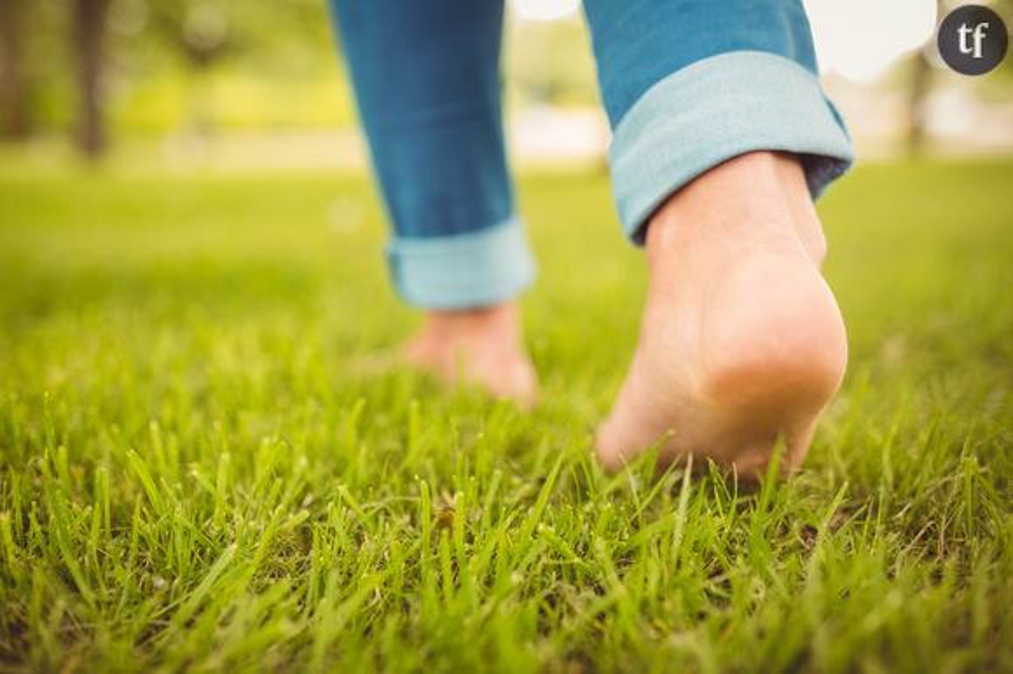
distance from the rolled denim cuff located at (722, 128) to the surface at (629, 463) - 17.8 centimetres
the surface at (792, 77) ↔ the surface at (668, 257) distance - 10.0 centimetres
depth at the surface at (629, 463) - 50.3 centimetres
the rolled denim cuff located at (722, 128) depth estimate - 43.9 centimetres
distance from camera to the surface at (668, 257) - 46.2 centimetres
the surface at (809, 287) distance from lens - 42.7 centimetres
